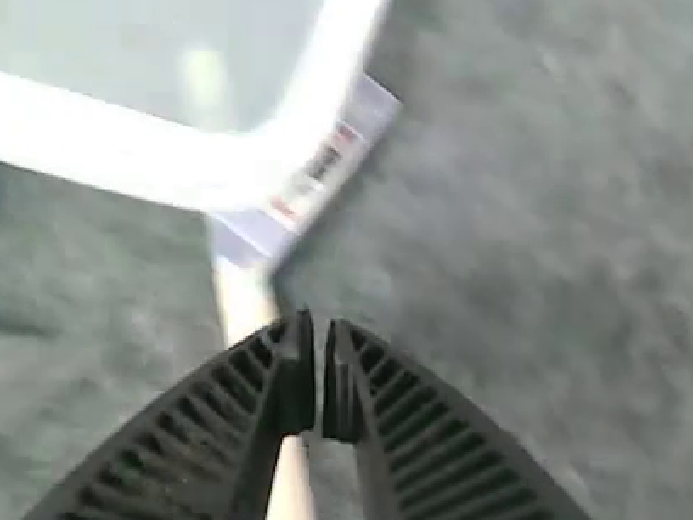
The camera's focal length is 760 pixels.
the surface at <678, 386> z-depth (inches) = 7.9
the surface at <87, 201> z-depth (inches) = 8.3
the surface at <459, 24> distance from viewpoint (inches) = 9.0
